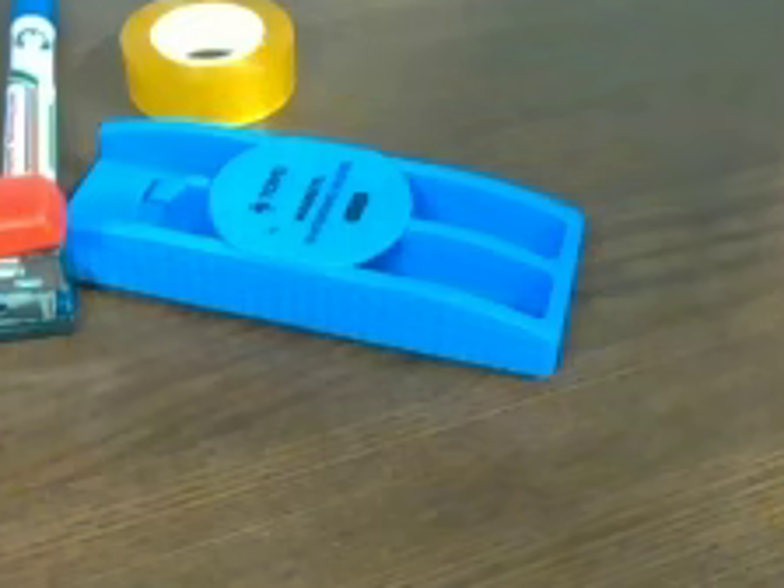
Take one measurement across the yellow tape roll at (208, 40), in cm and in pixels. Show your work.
True size ≈ 5.3 cm
Edges: (124, 57), (292, 57)
Apparent size = 292 - 124 = 168 px
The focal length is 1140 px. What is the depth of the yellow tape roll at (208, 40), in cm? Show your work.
Distance = focal length * true size / apparent size = 1140 * 5.3 / 168 = 36.0 cm
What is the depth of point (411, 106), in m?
0.381
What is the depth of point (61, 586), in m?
0.254
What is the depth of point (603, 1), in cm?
43.4
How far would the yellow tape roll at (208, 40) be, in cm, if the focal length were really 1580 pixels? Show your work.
Distance = focal length * true size / apparent size = 1580 * 5.3 / 168 = 49.8 cm
